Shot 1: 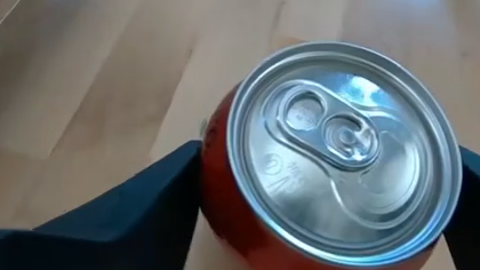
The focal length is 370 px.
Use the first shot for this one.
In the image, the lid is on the right.
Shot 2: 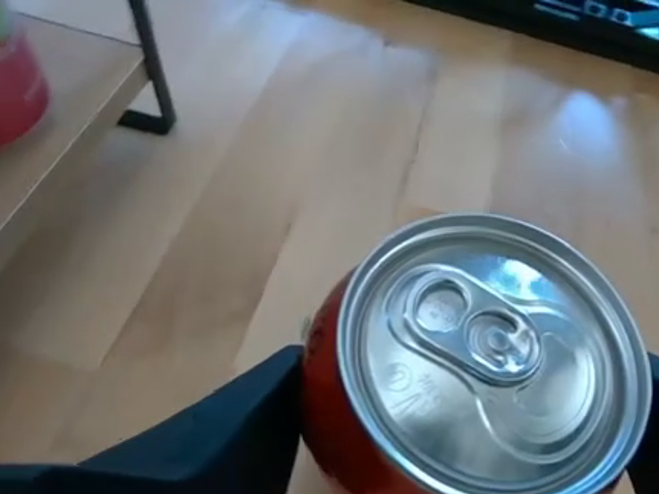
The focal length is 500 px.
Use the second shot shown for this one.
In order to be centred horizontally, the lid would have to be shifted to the left.
